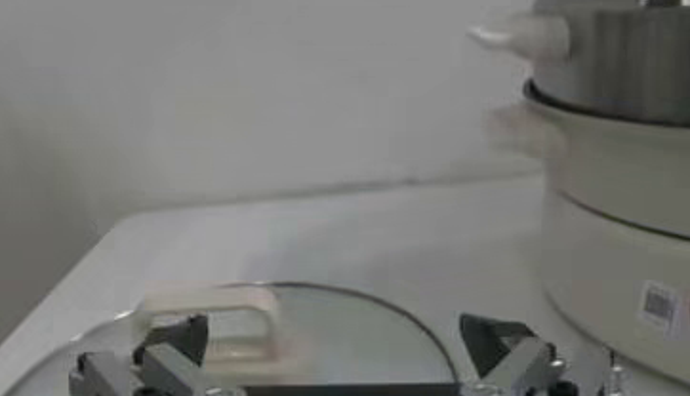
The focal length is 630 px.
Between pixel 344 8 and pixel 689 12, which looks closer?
pixel 689 12

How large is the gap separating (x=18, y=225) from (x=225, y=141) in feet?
0.96

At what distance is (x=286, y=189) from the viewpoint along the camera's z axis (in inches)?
29.03

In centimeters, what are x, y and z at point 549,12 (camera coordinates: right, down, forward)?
(11.6, -10.6, 36.2)

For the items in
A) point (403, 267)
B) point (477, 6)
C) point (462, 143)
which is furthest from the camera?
point (462, 143)

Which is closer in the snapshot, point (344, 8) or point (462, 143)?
point (344, 8)

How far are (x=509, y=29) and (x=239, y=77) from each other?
398 millimetres

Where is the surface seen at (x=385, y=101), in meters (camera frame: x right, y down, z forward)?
(0.045, -0.108, 0.704)

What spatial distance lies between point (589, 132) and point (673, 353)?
0.12m

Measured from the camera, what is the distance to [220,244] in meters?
0.62

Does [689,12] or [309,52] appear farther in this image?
[309,52]

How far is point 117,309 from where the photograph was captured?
0.51 meters

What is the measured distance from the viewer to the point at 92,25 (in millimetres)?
680

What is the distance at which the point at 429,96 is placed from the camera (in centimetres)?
70.1

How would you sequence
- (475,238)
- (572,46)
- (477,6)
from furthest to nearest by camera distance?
1. (477,6)
2. (475,238)
3. (572,46)

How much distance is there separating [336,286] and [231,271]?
109 millimetres

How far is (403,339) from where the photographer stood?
423 millimetres

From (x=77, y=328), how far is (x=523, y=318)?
33.6 centimetres

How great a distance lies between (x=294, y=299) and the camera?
487 millimetres

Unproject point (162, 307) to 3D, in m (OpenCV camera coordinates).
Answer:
(-0.107, 0.064, 0.363)

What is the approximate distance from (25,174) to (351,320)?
500mm

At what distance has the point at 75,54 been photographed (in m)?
0.69

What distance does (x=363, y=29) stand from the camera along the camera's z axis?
679mm
